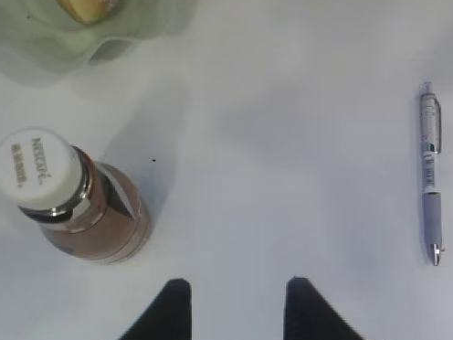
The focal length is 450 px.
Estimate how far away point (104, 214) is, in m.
0.235
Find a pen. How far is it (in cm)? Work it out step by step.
Position in the image: (431, 120)
Endpoints: (430, 82), (435, 265)
Size in the image = √((435 - 430)² + (265 - 82)²) = 183 px
True size ≈ 15.1 cm
Depth = focal length · true size / size in the image = 450 · 15.1 / 183 = 37.1 cm
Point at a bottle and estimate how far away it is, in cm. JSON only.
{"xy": [88, 209], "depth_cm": 21.5}
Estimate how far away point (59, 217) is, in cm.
20.5
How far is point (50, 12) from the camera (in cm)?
37.1
